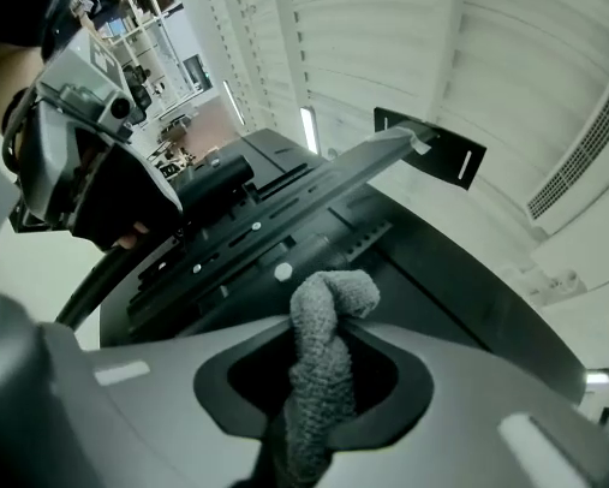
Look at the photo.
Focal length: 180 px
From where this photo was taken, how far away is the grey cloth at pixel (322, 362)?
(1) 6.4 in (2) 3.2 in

2

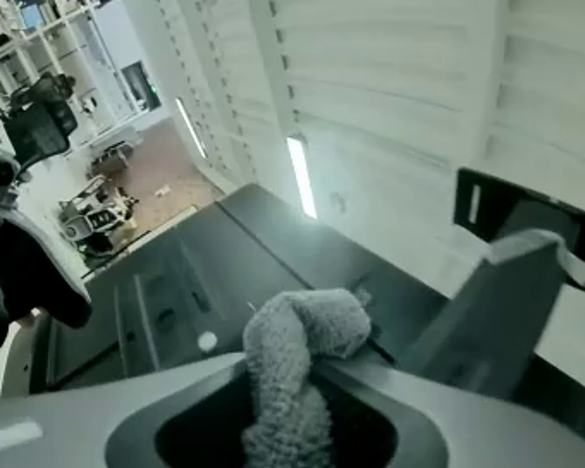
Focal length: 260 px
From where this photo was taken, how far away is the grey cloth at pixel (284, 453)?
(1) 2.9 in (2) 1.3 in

1

